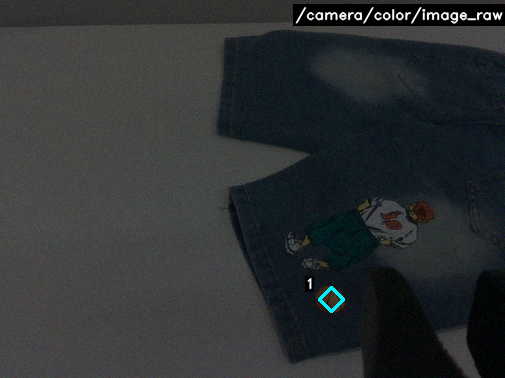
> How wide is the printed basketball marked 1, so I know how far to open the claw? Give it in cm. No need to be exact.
3 cm
